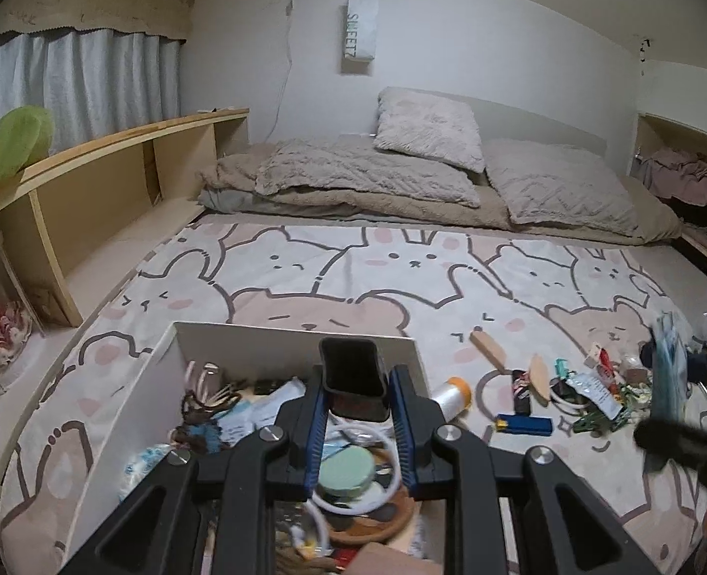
distance from camera to the point at 533,147?
approximately 98 cm
The point at 533,147 to the point at 547,402, how far?
approximately 106 cm
how much further back is the point at 483,150 compared to the point at 366,224
approximately 22 cm
Estimate how far from the lens the point at 468,126 is.
approximately 94 cm
Can you tell how far the point at 300,369 is from the camera?
approximately 32 cm
Figure out the depth difference between the point at 547,402 and the closer point at 409,427
approximately 26 cm
